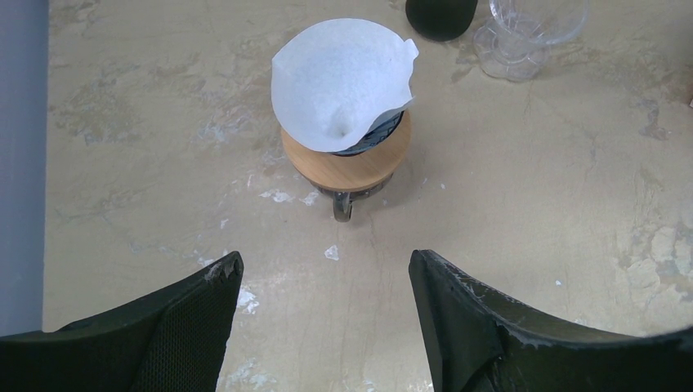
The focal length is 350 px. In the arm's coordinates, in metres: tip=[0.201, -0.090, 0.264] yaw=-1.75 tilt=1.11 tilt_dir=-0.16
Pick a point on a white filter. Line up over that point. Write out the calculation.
White filter: pixel (342, 67)
Spot straight below the gripper: (353, 284)
Error right in the image ~ -0.004 m
Error up in the image ~ 0.166 m
Image right, in the arm's axes = (cos(yaw), sin(yaw)) = (cos(-1.75), sin(-1.75)) = (-0.178, -0.984)
Image up, in the arm's axes = (-sin(yaw), cos(yaw)) = (0.984, -0.178)
Move = error right * image right + error up * image up = -0.004 * (-0.178, -0.984) + 0.166 * (0.984, -0.178) = (0.164, -0.026) m
New position = tip + move = (0.201, -0.090) + (0.164, -0.026) = (0.365, -0.116) m
Length of the move = sqrt(0.164**2 + (-0.026)**2) = 0.166 m
Lined up before moving (within 0.02 m)? 0.166 >= 0.02, so no
